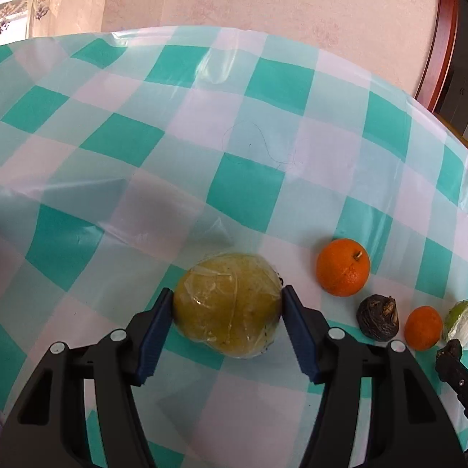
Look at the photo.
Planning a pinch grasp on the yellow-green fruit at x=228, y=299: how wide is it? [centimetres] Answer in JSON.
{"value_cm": 5.4}

